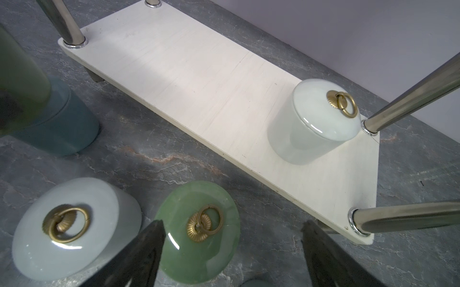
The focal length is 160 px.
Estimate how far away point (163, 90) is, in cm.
23.2
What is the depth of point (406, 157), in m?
0.354
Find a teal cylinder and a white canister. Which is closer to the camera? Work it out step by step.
Teal cylinder: pixel (64, 129), depth ≈ 20.0 cm
White canister: pixel (75, 223), depth ≈ 13.2 cm
Depths: 13.2 < 20.0
Closer to the camera: white canister
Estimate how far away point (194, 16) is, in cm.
44.0
